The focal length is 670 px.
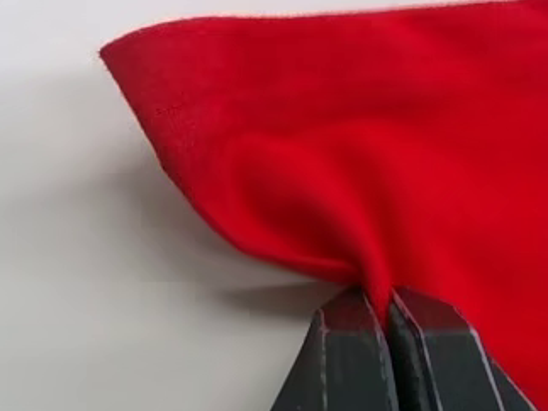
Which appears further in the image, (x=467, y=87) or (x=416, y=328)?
(x=467, y=87)

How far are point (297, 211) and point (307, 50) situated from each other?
3.3cm

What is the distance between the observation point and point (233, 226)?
99mm

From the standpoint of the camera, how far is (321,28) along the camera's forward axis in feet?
0.389

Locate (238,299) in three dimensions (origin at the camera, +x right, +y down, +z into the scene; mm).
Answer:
(-5, 14, 101)

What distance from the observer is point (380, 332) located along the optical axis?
0.241 ft

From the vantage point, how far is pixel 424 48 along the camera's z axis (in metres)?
0.124

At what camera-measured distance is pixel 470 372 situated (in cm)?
6.6

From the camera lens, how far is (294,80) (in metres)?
0.114

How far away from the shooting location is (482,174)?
0.369 ft

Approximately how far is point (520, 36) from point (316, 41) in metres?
0.043

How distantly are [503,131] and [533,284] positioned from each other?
0.032 meters

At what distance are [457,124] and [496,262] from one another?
2.9 cm

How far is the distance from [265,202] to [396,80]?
0.036 m

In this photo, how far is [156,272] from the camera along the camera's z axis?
105 mm

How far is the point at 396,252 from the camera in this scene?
99 mm

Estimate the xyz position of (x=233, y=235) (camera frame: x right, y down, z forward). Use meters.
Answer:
(-0.006, 0.004, 0.099)

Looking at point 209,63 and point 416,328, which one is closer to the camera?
point 416,328

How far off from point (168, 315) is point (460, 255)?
0.045 m

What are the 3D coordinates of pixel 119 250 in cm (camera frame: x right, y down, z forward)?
(-2.4, 0.7, 10.7)

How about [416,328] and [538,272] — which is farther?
[538,272]
